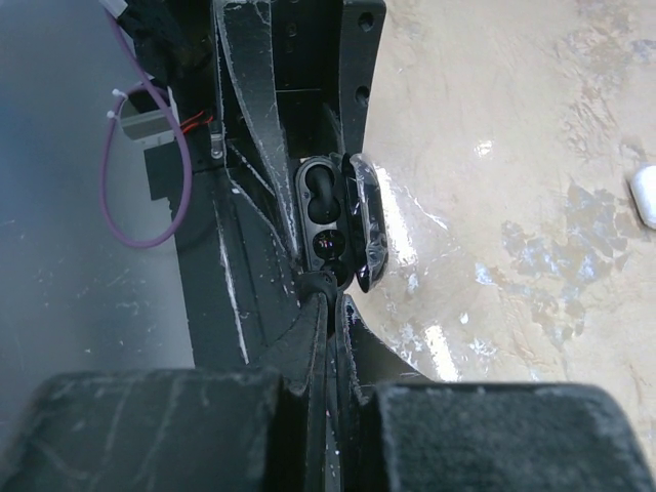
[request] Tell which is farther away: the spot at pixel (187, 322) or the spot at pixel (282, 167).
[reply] spot at pixel (187, 322)
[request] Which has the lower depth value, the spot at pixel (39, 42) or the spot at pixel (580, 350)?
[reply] spot at pixel (580, 350)
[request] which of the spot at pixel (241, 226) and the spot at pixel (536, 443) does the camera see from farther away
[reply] spot at pixel (241, 226)
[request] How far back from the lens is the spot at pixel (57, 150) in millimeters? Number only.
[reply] 461
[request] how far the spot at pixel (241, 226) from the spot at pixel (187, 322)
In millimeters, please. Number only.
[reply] 110
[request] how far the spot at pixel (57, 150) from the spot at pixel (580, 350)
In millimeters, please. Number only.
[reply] 593
